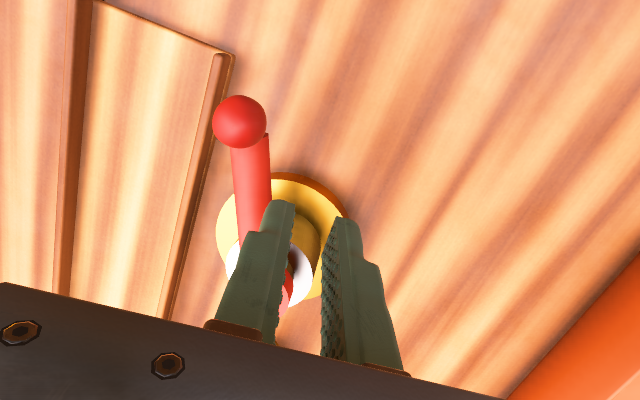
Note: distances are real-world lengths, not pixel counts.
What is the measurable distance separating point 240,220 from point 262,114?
0.174 ft

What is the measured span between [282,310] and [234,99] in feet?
0.365

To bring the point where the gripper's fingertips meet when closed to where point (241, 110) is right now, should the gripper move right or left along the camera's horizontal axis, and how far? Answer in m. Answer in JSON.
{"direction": "left", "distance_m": 0.026}

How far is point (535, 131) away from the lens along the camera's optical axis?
0.685 feet

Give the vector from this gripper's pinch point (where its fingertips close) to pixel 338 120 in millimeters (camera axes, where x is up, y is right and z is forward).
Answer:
(61, 16, 71)

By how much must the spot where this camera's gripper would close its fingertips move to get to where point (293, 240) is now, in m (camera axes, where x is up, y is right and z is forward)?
(-0.010, -0.010, 0.053)

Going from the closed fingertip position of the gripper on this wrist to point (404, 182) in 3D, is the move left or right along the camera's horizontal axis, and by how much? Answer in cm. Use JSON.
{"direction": "right", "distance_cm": 5.8}

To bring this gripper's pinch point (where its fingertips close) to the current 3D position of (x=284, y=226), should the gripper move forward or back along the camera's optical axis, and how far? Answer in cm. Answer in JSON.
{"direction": "back", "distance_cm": 2.4}

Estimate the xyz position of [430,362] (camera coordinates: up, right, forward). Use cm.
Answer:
(-12.7, 8.6, 28.6)

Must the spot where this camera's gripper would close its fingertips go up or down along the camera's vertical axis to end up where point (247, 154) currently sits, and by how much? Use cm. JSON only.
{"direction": "up", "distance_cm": 3.2}

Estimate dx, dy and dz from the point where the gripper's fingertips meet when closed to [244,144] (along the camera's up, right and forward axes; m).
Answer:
(0.035, -0.026, -0.003)

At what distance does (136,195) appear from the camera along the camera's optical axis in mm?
256

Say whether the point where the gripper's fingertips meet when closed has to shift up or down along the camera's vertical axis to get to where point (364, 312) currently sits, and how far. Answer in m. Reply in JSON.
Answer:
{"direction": "down", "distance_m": 0.018}

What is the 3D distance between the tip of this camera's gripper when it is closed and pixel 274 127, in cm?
10.0

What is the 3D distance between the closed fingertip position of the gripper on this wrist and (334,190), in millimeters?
92

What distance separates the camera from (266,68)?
0.711 ft

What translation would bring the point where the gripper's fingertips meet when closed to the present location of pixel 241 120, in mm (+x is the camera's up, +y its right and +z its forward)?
(43, -26, -11)

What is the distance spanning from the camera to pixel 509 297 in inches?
9.98

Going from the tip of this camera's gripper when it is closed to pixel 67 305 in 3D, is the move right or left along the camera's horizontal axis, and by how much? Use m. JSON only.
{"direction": "left", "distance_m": 0.035}

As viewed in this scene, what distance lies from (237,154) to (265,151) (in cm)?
1.2
